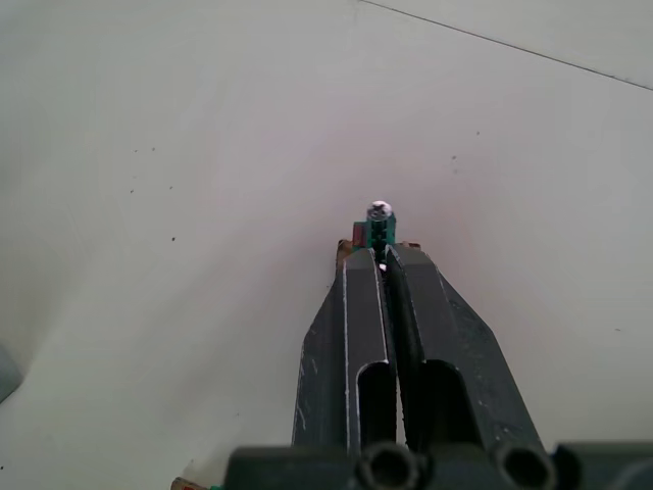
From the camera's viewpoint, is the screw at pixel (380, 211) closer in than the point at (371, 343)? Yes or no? no
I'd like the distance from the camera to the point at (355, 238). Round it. 11 centimetres
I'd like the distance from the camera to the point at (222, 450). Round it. 10 centimetres
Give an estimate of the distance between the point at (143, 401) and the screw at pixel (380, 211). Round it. 8 centimetres
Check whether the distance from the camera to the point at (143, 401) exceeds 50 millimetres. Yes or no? yes
